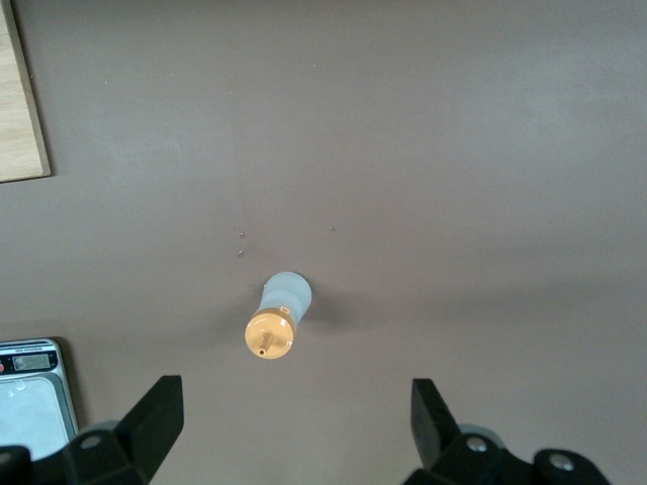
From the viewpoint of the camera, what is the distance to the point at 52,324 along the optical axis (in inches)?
23.62

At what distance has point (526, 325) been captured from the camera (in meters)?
0.57

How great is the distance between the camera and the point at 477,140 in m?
0.53

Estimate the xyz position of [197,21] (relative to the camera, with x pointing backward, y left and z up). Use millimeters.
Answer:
(-518, 171, 297)

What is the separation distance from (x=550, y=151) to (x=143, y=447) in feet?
1.90

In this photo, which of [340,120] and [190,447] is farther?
[190,447]

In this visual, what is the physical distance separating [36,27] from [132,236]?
0.31 metres

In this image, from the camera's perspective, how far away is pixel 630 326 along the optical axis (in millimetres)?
568

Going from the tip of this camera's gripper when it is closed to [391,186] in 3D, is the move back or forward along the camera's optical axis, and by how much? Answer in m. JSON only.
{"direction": "forward", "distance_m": 0.382}

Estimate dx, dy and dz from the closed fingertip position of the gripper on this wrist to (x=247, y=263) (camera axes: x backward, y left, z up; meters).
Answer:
(-0.408, 0.104, 0.032)

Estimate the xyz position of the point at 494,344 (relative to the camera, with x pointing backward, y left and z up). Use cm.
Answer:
(-57.9, -25.1, -14.9)

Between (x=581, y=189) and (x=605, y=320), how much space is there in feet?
0.65

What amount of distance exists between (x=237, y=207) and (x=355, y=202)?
168mm

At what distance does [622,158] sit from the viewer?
52.8 centimetres

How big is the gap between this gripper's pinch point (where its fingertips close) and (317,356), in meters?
0.44

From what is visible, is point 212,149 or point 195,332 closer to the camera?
point 212,149

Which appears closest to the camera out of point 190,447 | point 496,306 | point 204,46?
point 204,46

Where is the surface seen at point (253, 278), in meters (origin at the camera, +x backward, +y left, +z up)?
(-0.575, 0.107, -0.050)

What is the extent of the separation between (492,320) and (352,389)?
0.770 feet

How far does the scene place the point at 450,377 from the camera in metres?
0.59

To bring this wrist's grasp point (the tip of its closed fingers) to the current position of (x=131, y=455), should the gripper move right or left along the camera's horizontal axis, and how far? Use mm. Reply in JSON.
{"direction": "left", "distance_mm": 46}

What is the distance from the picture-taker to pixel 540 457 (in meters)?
0.10

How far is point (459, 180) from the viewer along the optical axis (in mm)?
541

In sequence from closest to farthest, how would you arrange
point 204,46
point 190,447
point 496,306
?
1. point 204,46
2. point 496,306
3. point 190,447

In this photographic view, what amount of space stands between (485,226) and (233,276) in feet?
1.21

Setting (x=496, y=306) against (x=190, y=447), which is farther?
(x=190, y=447)

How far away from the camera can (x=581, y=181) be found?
0.54 meters
